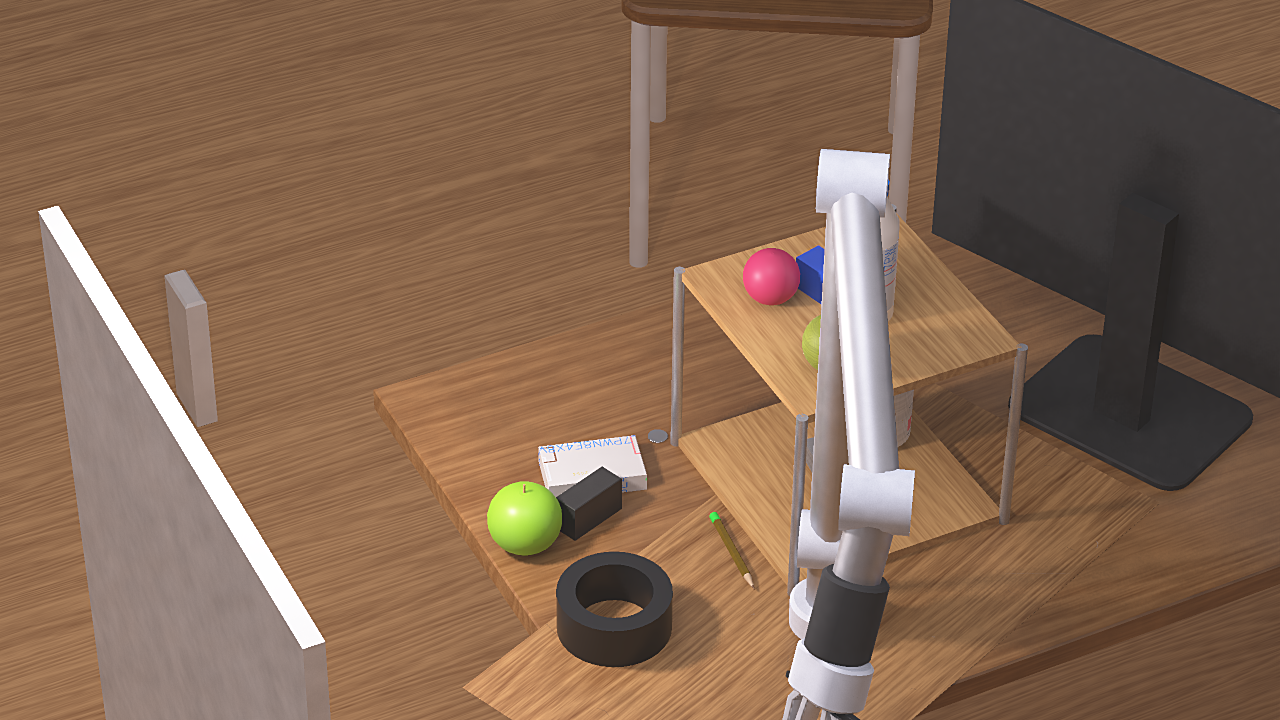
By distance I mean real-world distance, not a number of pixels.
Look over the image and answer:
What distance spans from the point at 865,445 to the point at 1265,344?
677 mm

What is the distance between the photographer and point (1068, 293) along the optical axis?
3.42 meters

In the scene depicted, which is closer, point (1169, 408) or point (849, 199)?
point (849, 199)

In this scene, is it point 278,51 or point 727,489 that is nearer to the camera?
point 727,489

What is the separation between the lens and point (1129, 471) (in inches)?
133.00

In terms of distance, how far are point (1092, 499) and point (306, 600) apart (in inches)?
52.32

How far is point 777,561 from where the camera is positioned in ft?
10.70

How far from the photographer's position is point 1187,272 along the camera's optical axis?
3.30 meters

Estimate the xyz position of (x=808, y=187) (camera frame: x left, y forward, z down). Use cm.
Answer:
(-26.0, 504.1, -26.6)

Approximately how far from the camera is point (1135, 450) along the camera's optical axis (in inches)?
133.79

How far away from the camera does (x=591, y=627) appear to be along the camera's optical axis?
3128 mm

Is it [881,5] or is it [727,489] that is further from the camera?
[881,5]

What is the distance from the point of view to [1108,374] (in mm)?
3407

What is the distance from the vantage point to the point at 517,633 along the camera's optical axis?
13.991 feet

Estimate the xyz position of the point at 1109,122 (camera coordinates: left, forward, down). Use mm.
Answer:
(-470, 3269, -238)

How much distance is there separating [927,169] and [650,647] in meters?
2.06

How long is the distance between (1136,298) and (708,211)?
1.72 meters

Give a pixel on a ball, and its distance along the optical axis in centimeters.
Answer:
(771, 276), 319.1 centimeters
